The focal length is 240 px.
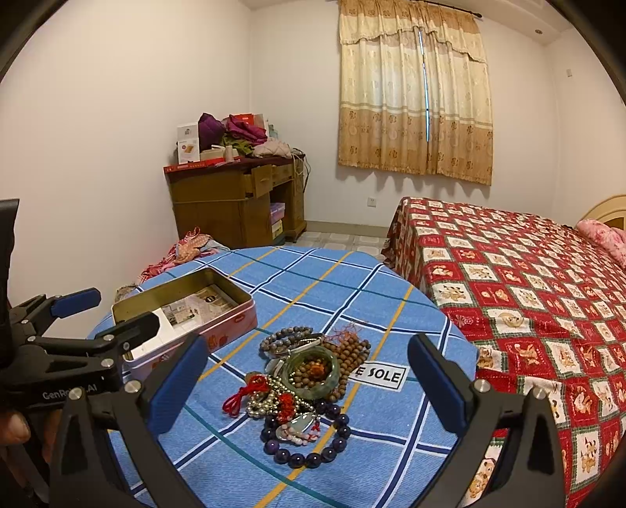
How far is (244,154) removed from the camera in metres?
1.500

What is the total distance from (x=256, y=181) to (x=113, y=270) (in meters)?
0.956

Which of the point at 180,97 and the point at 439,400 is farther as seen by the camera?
the point at 180,97

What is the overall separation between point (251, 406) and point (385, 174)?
2.234 metres

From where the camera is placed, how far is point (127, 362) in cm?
20.1

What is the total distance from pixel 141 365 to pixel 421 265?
0.651 m

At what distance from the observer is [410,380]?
22.6cm

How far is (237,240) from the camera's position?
1.391 m

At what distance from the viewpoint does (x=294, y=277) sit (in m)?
0.456

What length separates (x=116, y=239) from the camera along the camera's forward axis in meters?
1.008

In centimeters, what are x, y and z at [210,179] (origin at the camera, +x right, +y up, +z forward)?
(-55.0, 50.2, 125.0)

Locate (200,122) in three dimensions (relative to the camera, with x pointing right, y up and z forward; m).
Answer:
(-0.687, 0.939, 1.246)

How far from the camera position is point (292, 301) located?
0.390 meters

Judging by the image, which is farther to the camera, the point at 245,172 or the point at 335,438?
the point at 245,172

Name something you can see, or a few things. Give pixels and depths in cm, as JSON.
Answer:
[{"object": "blue plaid tablecloth", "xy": [391, 438], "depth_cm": 16.7}]

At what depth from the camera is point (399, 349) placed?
271 mm

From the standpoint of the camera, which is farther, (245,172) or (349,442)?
(245,172)

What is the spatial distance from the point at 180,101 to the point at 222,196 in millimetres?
839
